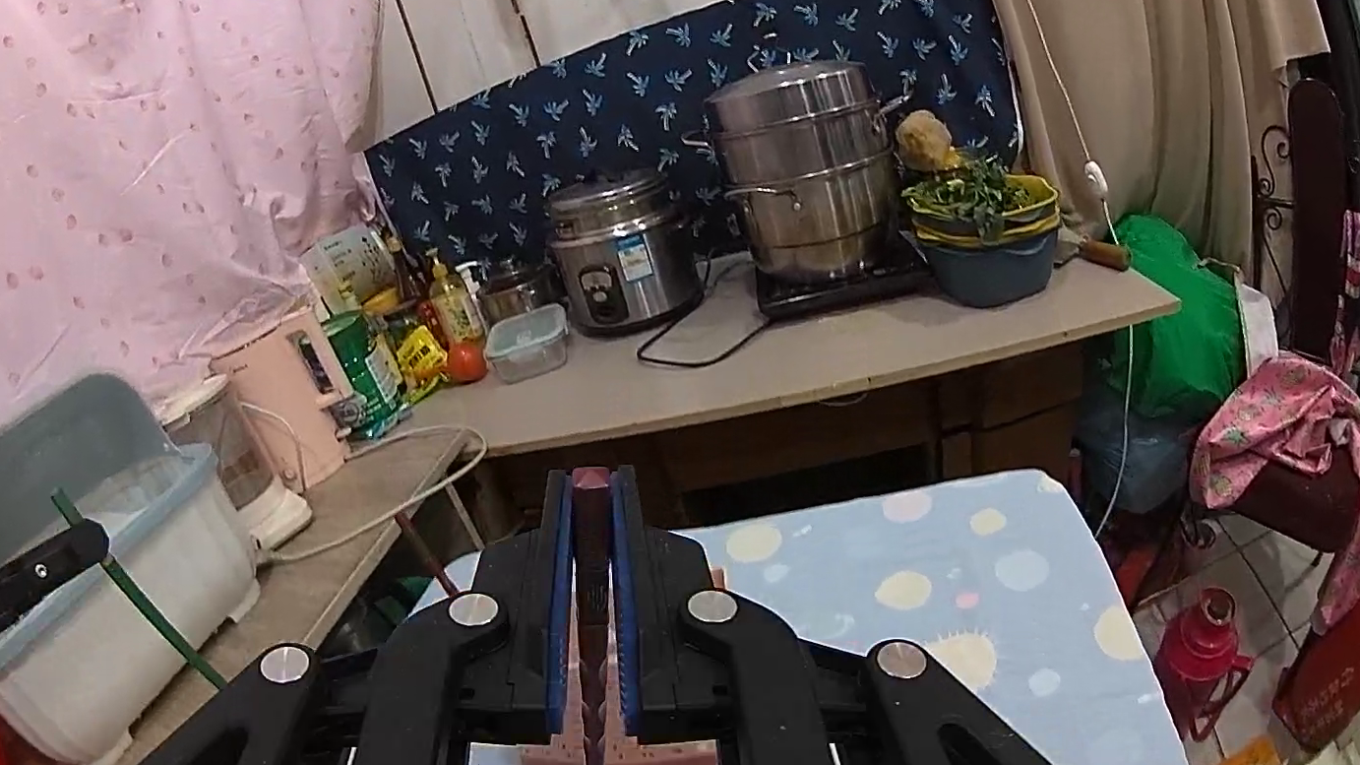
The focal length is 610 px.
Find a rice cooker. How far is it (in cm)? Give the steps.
Position in the image: (619, 244)
Endpoints: (607, 176), (637, 329)
Span in the image = √((637 - 607)² + (329 - 176)²) = 156 px
Actual span ≈ 27.1 cm
Depth = focal length × actual span / span in the image = 610 × 27.1 / 156 = 106.0 cm
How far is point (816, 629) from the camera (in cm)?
42.3
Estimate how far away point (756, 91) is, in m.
0.797
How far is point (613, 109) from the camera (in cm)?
120.2
